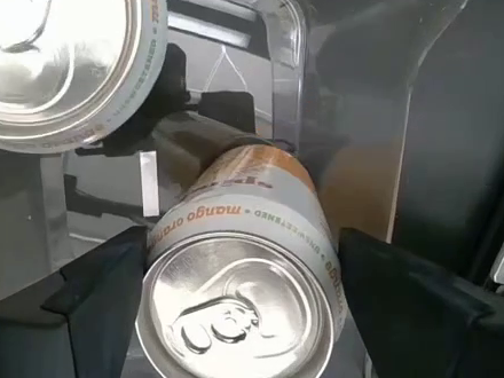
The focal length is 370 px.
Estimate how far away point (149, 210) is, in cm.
22.3
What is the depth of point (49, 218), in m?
0.22
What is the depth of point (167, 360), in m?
0.10
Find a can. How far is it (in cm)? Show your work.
Position in the image: (244, 308)
Edges: (149, 261), (338, 261)
Size in pixels = 338 − 149 = 189 px
True size ≈ 5.0 cm
Distance from the camera = focal length × true size / size in pixels = 370 × 5.0 / 189 = 9.8 cm
